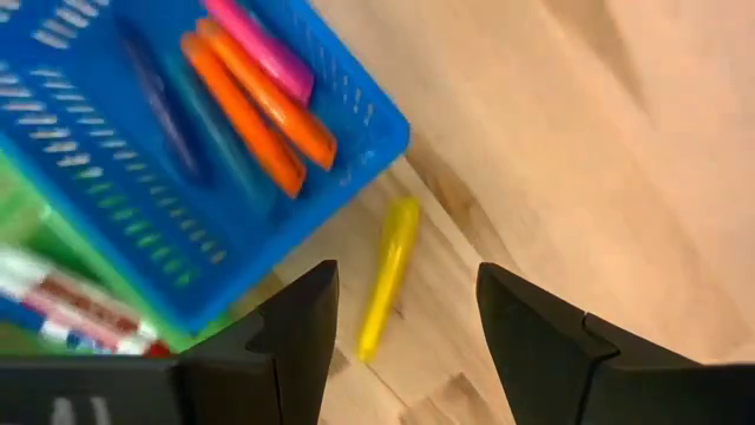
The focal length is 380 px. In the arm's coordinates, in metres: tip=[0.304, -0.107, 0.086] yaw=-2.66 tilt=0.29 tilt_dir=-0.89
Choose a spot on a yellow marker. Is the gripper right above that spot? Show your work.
Yellow marker: pixel (388, 278)
Going straight down, the gripper lands at: (411, 245)
Gap right in the image ≈ -0.011 m
Gap up in the image ≈ -0.016 m
Image right, in the arm's axes = (cos(yaw), sin(yaw)) = (cos(-2.66), sin(-2.66)) = (-0.886, -0.463)
Image up, in the arm's axes = (-sin(yaw), cos(yaw)) = (0.463, -0.886)
Move = gap right · image right + gap up · image up = -0.011 · (-0.886, -0.463) + (-0.016) · (0.463, -0.886) = (0.002, 0.019) m
New position = tip + move = (0.304, -0.107) + (0.002, 0.019) = (0.306, -0.088) m
Distance to move = √(0.002² + 0.019²) = 0.019 m
Lined up (within 0.02 m)? 0.019 < 0.02, so yes
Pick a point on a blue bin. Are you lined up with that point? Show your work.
Blue bin: pixel (178, 224)
Going straight down, the gripper lands at: (411, 245)
Gap right in the image ≈ -0.107 m
Gap up in the image ≈ 0.012 m
Image right, in the arm's axes = (cos(yaw), sin(yaw)) = (cos(-2.66), sin(-2.66)) = (-0.886, -0.463)
Image up, in the arm's axes = (-sin(yaw), cos(yaw)) = (0.463, -0.886)
Move = gap right · image right + gap up · image up = -0.107 · (-0.886, -0.463) + 0.012 · (0.463, -0.886) = (0.100, 0.039) m
New position = tip + move = (0.304, -0.107) + (0.100, 0.039) = (0.404, -0.068) m
Distance to move = √(0.100² + 0.039²) = 0.107 m
Lined up (within 0.02 m)? 0.107 ≥ 0.02, so no
